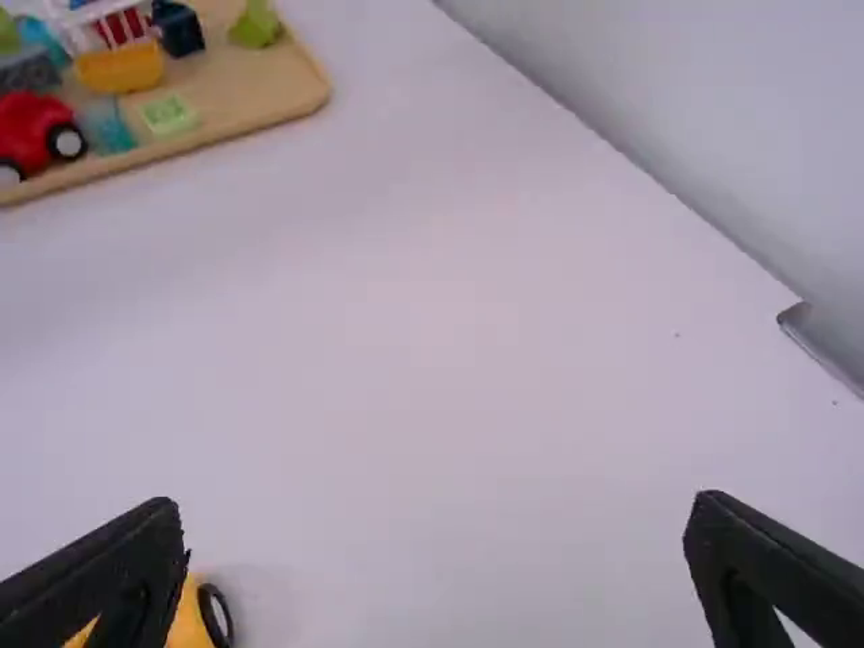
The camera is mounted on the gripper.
**What does the yellow block at [130, 68] measure lengthwise?**
About 6.5 cm

**How about the yellow block at [130, 68], does it exceed 2 cm across? Return a boolean.**
True

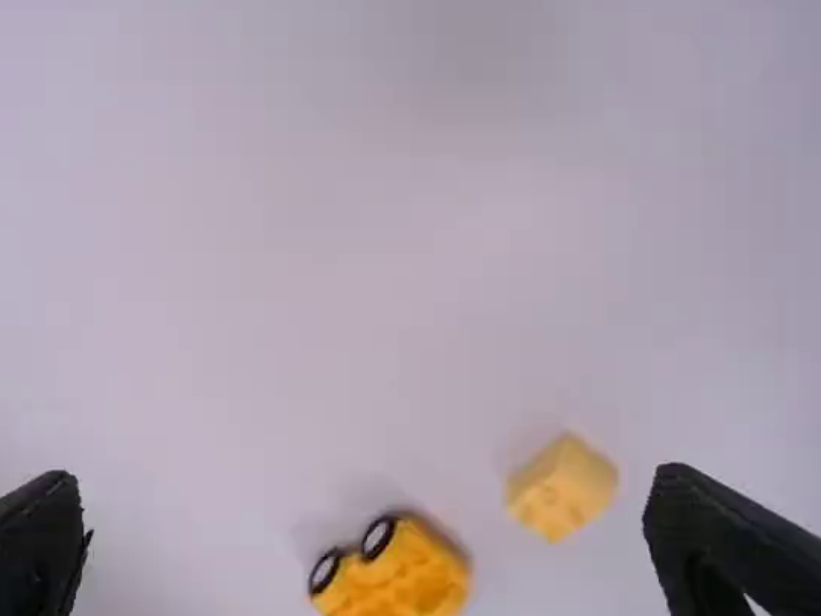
**How about the studded yellow block at [562, 490], does it exceed 10 cm across? Return a boolean.**
False

